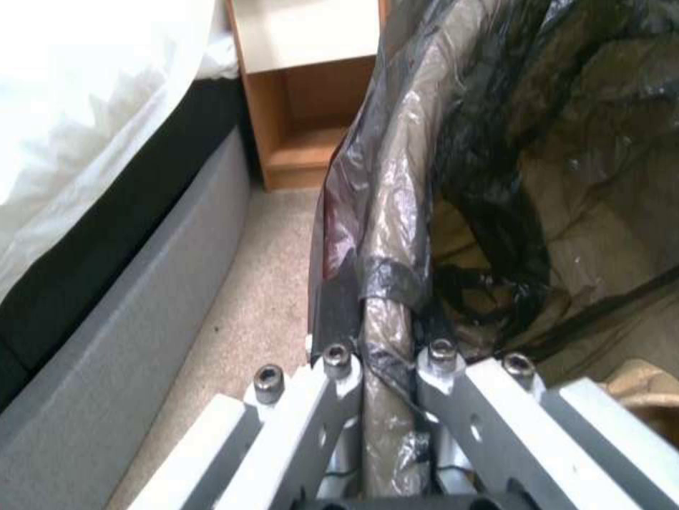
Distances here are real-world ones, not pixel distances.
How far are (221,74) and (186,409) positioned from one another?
1.921 ft

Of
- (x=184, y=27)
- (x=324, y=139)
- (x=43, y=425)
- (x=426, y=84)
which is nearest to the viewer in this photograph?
(x=426, y=84)

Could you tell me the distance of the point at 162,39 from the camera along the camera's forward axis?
55.8 cm

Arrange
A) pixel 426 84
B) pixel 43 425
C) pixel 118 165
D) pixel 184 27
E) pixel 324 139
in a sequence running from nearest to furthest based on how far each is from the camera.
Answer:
pixel 426 84 → pixel 43 425 → pixel 118 165 → pixel 184 27 → pixel 324 139

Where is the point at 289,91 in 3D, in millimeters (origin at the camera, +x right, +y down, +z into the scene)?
(-187, -458, 1301)

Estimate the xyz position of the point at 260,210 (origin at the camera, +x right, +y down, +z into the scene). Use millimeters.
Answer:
(-238, -99, 1046)

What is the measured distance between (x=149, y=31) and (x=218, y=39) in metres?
0.35

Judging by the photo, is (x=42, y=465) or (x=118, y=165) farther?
(x=118, y=165)

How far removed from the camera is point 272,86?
1.14m

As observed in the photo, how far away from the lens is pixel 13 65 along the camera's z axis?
1.191 feet

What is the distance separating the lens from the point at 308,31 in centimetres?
88.4

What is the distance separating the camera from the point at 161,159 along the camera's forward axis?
63.1 cm

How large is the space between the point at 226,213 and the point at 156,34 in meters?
0.35

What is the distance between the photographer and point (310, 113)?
133.4 centimetres

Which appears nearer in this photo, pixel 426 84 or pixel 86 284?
pixel 426 84

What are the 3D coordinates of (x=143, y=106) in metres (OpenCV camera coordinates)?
(-0.301, -0.171, 0.530)

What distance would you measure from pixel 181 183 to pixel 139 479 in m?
0.40

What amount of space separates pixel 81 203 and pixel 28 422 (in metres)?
0.21

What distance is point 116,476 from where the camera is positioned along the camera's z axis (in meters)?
0.52

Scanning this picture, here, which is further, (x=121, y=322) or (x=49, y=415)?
(x=121, y=322)

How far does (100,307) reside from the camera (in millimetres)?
498

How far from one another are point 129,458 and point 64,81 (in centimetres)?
41.9

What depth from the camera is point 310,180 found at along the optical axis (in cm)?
109.8
